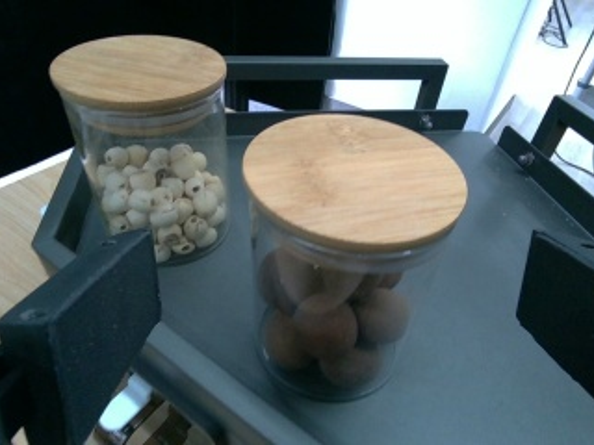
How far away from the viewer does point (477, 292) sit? 17.6 centimetres
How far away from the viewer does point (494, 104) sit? 172.2 centimetres
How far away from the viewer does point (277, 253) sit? 9.7 centimetres
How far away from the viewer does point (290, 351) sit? 12.1 centimetres
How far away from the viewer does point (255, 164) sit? 10.2 centimetres
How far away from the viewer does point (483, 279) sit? 18.1 centimetres
